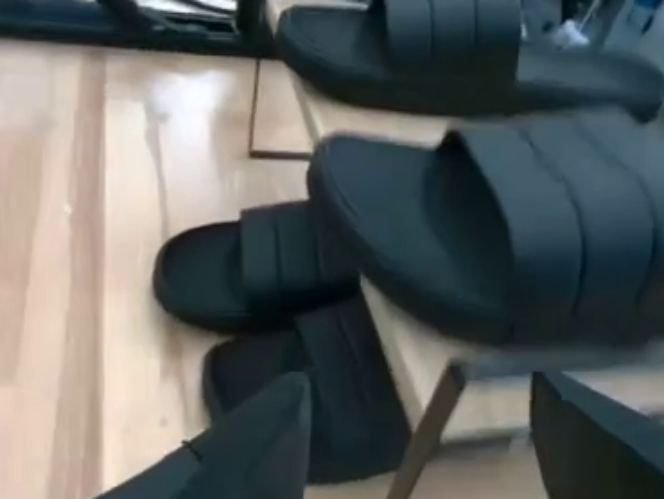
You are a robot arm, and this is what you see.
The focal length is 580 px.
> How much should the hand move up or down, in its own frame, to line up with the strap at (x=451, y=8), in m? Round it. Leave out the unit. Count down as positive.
-0.09
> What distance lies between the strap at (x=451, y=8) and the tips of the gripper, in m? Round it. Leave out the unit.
0.27
